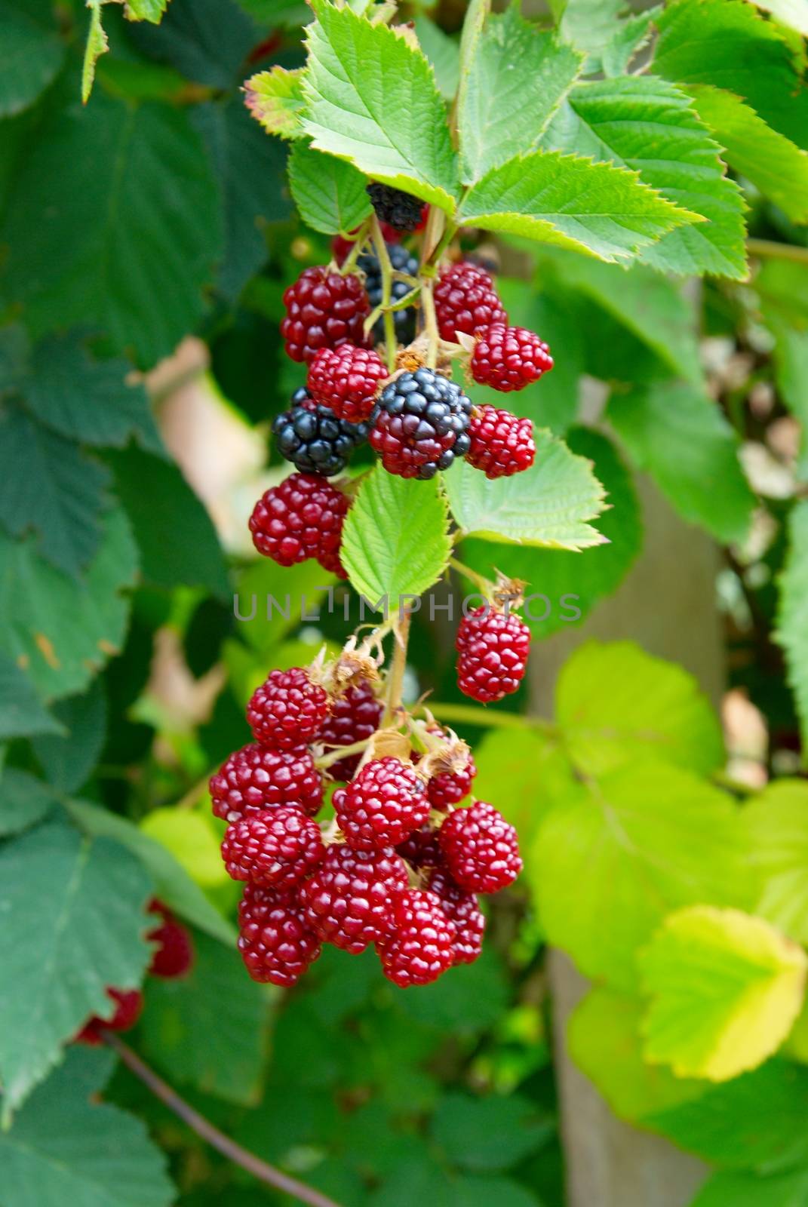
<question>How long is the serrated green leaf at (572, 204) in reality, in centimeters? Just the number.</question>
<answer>4.0</answer>
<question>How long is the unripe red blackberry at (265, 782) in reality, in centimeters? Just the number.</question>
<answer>2.0</answer>
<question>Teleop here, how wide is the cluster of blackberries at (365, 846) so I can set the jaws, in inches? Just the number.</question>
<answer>2.1</answer>
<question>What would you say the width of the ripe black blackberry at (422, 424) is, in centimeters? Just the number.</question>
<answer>1.9</answer>
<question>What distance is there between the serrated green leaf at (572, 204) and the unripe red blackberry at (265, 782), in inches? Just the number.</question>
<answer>4.6</answer>
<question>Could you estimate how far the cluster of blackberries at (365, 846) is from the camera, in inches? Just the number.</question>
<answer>11.3</answer>
